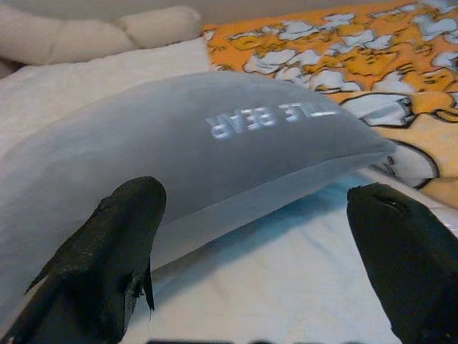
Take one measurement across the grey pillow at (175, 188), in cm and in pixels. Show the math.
Physical size ≈ 16.5 cm
Edges: (132, 89), (201, 245)
Size in pixels = √((201 − 132)² + (245 − 89)²) = 171 px
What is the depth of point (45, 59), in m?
1.051
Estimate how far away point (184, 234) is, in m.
0.254
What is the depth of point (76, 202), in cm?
20.4
